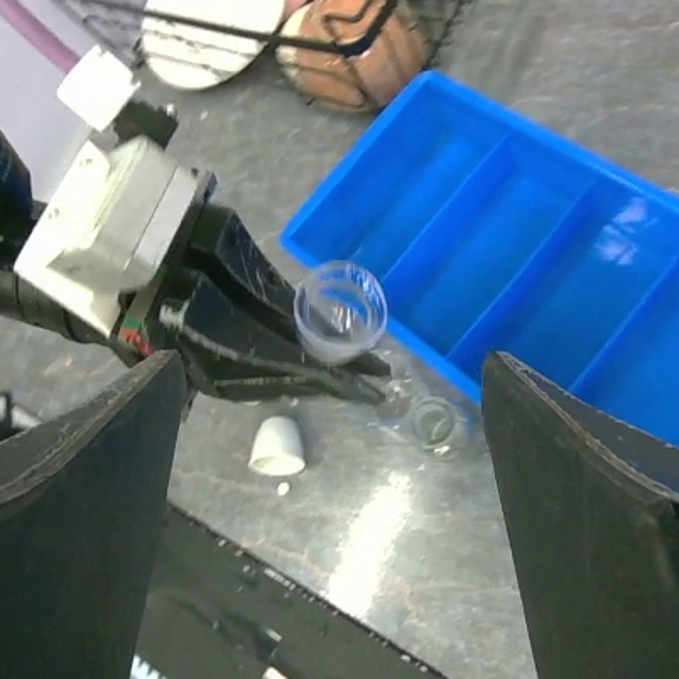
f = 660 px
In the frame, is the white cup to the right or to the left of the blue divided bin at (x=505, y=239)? left
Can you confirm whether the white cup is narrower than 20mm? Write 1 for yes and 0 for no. 0
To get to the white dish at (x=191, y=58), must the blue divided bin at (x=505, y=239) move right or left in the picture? left
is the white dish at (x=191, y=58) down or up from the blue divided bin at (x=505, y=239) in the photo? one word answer up
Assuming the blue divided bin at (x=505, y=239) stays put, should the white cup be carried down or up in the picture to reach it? up
